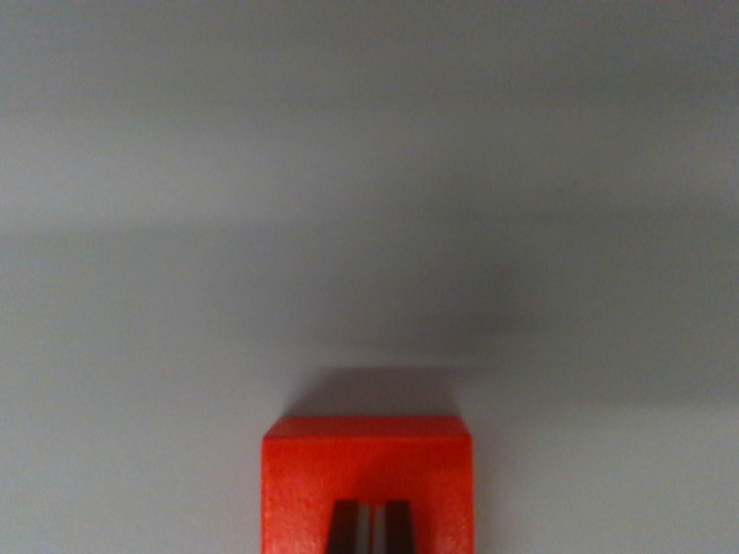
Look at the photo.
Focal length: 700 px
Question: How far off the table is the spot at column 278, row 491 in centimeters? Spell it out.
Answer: Two centimetres

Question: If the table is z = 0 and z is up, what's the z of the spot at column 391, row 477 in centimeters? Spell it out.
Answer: Two centimetres

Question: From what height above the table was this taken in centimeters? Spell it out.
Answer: Seventeen centimetres

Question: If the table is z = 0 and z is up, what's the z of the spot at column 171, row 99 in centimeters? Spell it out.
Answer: Zero centimetres

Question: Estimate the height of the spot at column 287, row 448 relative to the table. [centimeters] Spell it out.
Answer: Two centimetres

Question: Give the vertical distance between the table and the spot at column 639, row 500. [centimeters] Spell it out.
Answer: Zero centimetres

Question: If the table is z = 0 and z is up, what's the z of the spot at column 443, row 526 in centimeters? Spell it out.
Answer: Two centimetres

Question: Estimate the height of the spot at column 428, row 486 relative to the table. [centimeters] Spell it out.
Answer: Two centimetres

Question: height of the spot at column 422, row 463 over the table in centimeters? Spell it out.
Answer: Two centimetres

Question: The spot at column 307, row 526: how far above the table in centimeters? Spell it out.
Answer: Two centimetres

